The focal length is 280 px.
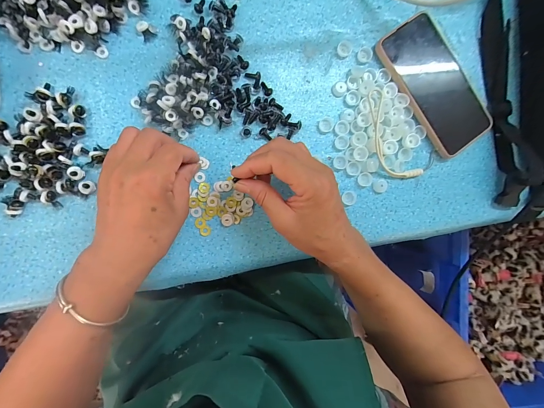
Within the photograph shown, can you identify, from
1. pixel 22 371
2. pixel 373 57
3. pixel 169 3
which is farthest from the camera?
pixel 373 57

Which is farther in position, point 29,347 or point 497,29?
point 497,29

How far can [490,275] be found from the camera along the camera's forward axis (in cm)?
67.9

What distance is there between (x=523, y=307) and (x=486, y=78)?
719mm

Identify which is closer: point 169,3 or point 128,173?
point 128,173

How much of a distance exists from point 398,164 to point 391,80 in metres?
0.099

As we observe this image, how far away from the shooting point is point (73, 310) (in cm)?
22.0

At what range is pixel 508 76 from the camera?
0.346m

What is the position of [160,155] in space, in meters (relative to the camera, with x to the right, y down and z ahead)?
(-0.097, -0.042, 0.240)

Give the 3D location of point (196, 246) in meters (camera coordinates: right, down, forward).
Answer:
(-0.083, 0.047, 0.305)

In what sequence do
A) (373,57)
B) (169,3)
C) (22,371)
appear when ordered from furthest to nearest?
(373,57) → (169,3) → (22,371)

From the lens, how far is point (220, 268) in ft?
1.028

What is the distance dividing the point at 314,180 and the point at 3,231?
30.9 cm

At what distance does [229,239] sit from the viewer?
0.312 metres

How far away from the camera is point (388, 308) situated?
0.290m

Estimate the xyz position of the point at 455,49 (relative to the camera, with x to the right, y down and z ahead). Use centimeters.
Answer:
(22.5, -19.0, 34.0)

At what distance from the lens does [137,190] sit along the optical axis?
216 mm

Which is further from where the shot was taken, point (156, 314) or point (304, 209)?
point (156, 314)

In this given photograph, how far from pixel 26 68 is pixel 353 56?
0.347 meters

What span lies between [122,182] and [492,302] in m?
0.832

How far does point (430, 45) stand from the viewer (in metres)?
0.323

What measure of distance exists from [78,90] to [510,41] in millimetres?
500

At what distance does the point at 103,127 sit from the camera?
0.947ft
